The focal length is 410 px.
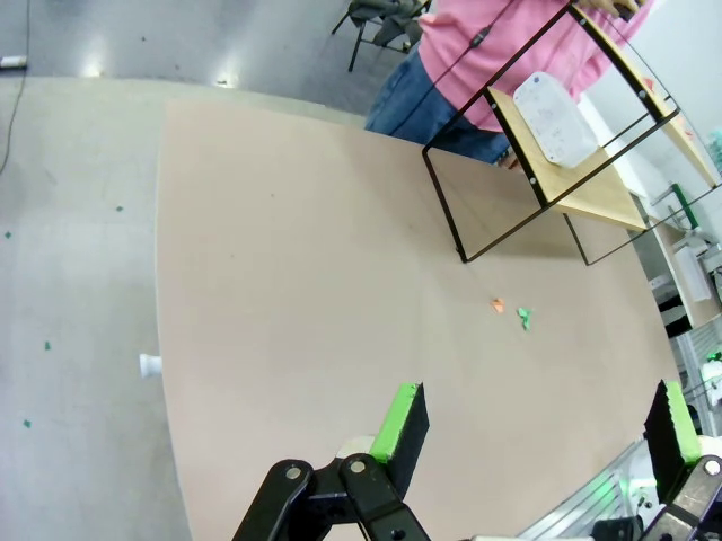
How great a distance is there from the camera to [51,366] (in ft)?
2.902

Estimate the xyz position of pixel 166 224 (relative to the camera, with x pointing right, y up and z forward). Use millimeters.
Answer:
(-218, 72, 397)

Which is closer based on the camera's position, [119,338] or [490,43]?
[490,43]

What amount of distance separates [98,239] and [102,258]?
0.240 ft

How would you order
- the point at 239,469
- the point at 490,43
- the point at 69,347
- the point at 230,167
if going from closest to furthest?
the point at 239,469, the point at 230,167, the point at 490,43, the point at 69,347

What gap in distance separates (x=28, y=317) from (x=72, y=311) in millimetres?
147

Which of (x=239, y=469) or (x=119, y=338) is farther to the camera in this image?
(x=119, y=338)

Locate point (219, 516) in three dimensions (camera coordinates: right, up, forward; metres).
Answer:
(-0.128, -0.192, 0.296)

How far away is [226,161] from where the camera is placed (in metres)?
0.497

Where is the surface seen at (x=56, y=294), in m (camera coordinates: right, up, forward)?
(-0.935, -0.008, 0.970)

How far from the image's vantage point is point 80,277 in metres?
1.044

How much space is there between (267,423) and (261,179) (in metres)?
0.320

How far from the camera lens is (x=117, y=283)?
1.127 meters

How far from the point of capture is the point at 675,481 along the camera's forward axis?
0.277ft

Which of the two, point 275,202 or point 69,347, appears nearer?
point 275,202

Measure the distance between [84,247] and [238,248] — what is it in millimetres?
1003

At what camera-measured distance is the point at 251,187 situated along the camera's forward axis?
50.6 centimetres

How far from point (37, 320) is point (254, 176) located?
925 mm

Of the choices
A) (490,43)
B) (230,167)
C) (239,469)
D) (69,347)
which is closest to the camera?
(239,469)

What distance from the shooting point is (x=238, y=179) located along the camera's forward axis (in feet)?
1.627

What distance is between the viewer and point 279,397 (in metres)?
0.401

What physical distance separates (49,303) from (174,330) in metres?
0.969

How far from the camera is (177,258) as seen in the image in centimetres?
38.8
